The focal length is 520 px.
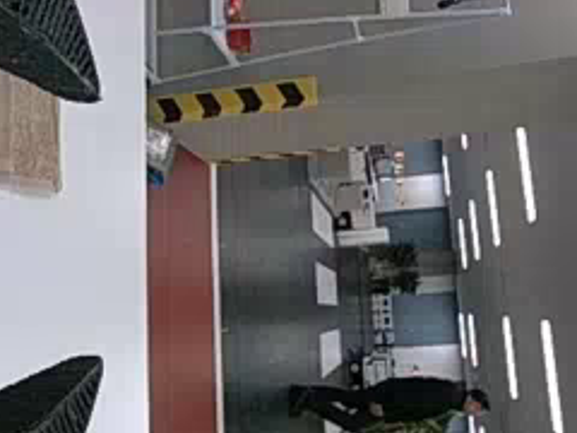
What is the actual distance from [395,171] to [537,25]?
8984mm

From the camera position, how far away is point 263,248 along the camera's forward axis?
433.0cm

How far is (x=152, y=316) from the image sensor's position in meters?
2.356

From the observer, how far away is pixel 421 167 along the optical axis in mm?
10943

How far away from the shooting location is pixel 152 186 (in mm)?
2476

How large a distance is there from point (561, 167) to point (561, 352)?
1980 millimetres

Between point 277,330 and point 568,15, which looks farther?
point 277,330

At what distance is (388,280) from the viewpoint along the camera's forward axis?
10.990 metres

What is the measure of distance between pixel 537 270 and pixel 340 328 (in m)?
3.309

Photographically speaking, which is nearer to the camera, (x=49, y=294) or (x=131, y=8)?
(x=49, y=294)

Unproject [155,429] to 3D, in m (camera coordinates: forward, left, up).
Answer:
(2.266, 0.579, -0.927)

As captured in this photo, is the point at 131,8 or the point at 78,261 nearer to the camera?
the point at 78,261

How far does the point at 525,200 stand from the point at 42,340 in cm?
683.2

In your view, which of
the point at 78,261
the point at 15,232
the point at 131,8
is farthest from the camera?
the point at 131,8

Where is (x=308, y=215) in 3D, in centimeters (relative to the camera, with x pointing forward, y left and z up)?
(652.9, -25.9, 1.2)

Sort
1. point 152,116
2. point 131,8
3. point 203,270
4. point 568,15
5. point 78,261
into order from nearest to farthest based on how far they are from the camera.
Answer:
point 78,261 → point 131,8 → point 568,15 → point 152,116 → point 203,270

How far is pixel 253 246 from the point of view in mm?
4025

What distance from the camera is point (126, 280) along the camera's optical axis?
1.852 ft

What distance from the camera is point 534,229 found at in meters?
6.129

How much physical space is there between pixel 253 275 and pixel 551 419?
4.276 metres

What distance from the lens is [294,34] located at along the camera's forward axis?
2.313 m

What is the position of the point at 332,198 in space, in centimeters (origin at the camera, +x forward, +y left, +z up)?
(871.6, -74.7, 29.7)

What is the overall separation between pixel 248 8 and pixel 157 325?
4.904ft
